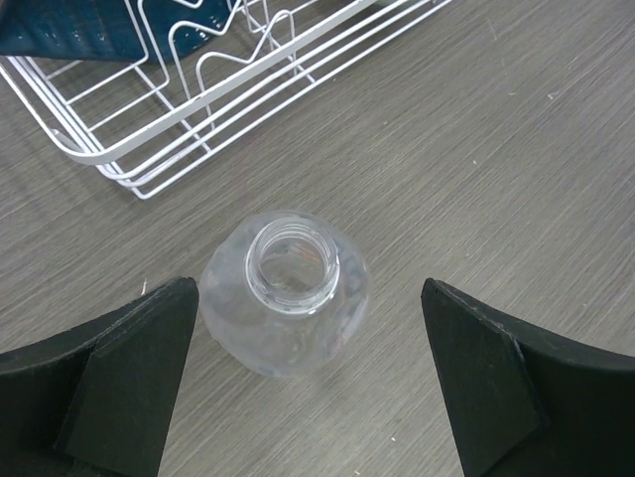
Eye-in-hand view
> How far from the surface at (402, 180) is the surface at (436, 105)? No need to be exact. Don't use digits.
Four inches
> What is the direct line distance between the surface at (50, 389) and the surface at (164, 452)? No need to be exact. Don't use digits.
Nine inches
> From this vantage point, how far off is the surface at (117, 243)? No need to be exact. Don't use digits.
Twelve inches
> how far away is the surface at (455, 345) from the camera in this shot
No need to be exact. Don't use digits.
Five inches
